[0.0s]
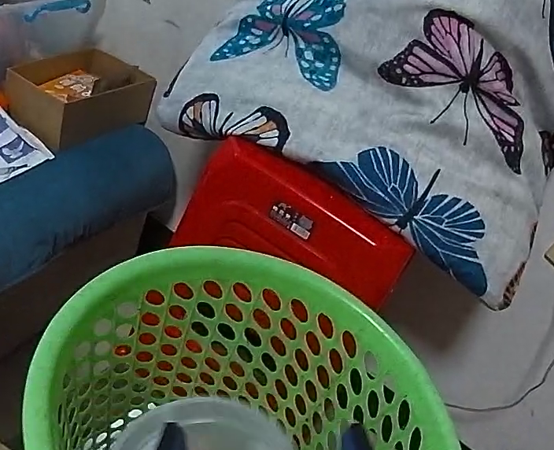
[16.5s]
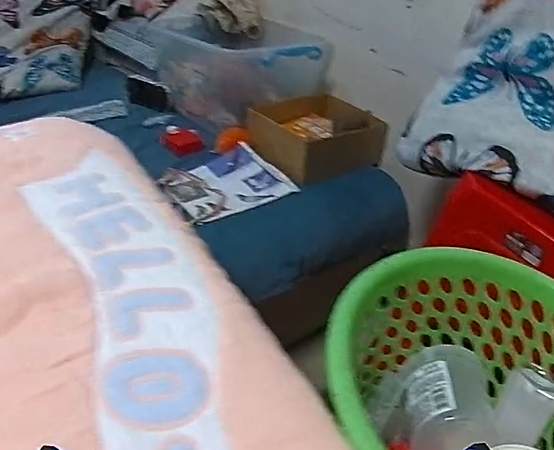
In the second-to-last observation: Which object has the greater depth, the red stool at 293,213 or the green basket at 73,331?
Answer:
Depth comparison of the red stool at 293,213 and the green basket at 73,331: the farther is the red stool.
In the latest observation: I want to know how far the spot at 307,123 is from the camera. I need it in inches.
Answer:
Seen from the camera, the spot at 307,123 lies at a depth of 47.1in.
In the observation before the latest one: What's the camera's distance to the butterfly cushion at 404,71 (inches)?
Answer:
The butterfly cushion at 404,71 sits 22.4in from the camera.
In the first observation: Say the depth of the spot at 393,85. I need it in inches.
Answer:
The spot at 393,85 is at a depth of 22.8in.
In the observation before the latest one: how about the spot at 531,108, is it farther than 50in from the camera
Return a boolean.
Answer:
False
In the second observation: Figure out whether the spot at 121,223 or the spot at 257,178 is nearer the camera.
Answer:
Weighing the spot at 257,178 against the spot at 121,223 for camera distance, the nearer is the spot at 121,223.
